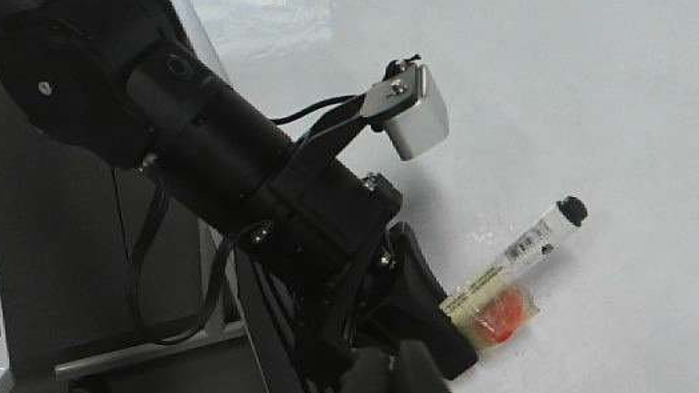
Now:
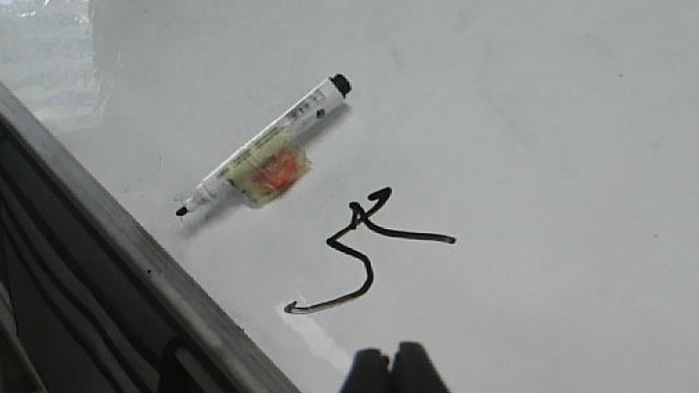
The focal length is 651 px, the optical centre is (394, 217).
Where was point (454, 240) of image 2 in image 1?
out of view
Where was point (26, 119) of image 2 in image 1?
hidden
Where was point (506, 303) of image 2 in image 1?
out of view
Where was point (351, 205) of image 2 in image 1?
out of view
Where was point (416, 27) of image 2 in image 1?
out of view
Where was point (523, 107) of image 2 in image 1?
out of view
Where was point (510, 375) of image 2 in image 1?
out of view
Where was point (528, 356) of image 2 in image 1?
out of view
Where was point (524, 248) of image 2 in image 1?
out of view
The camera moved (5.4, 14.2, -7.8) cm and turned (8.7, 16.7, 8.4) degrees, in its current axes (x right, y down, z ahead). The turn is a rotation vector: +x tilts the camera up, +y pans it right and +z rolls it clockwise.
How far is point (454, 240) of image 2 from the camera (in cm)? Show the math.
Match in image 1: out of view, so can't triangulate
Depth ≈ 34.1 cm
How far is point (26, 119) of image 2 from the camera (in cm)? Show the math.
Match in image 1: hidden, so can't triangulate
Depth ≈ 53.8 cm
